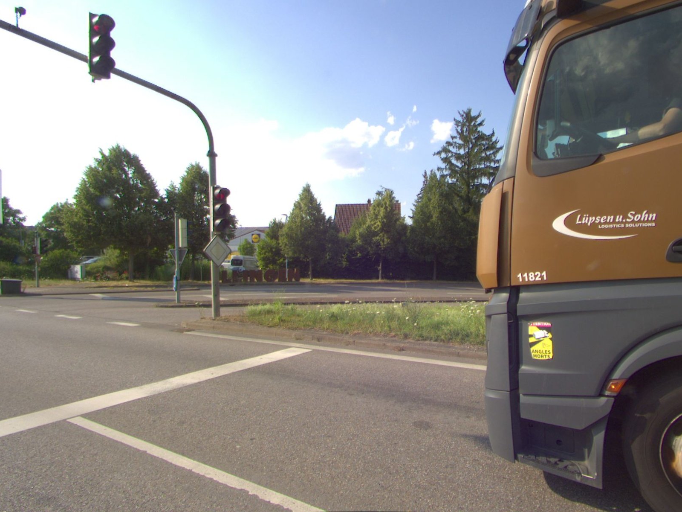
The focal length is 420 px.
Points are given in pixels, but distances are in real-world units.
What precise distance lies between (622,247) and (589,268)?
0.21m

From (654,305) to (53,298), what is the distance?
23.6 m

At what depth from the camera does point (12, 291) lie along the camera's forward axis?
72.0 feet

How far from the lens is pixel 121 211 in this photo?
30.5 m

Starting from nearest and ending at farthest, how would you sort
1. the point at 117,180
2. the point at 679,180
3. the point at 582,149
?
the point at 679,180 < the point at 582,149 < the point at 117,180

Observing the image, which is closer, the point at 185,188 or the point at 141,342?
the point at 141,342

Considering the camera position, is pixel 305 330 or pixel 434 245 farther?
pixel 434 245

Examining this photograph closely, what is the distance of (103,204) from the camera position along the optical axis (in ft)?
99.8

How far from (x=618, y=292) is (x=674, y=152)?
78 centimetres

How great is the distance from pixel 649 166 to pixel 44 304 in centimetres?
2037

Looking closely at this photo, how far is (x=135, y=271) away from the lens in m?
38.6

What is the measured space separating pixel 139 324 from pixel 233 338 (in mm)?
3890

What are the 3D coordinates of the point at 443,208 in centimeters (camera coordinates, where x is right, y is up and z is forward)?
(955, 425, 3865)

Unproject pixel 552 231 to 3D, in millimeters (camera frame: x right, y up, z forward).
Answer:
(1319, 145, 2537)

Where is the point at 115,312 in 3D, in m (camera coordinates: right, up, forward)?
(-7.38, -1.80, 14.18)

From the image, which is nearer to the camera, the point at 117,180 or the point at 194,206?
the point at 117,180

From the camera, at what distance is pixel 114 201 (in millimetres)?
30654

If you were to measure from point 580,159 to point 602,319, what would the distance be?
0.89 meters

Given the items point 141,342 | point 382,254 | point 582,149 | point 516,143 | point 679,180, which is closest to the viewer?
point 679,180

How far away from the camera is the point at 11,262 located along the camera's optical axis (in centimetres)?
3641

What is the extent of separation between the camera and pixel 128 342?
28.3 ft

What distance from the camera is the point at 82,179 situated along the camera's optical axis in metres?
32.4

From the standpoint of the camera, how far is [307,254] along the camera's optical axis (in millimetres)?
38422
